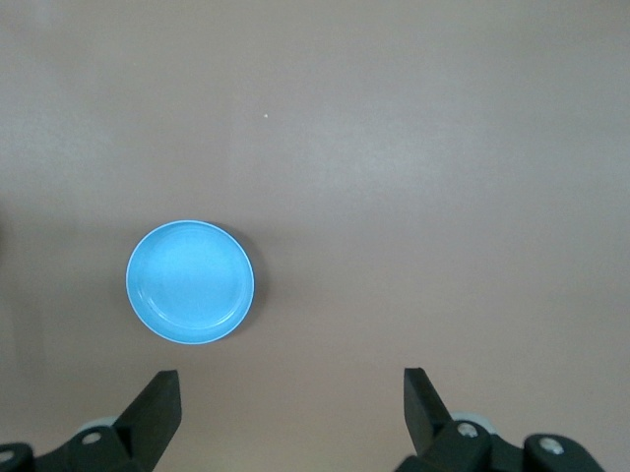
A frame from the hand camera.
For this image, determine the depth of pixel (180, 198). Around 594mm
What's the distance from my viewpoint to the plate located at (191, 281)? Around 605mm
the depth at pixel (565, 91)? Around 587mm
